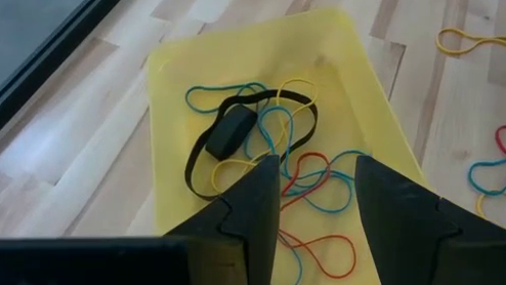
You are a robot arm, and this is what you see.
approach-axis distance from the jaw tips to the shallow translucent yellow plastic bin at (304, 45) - 25 centimetres
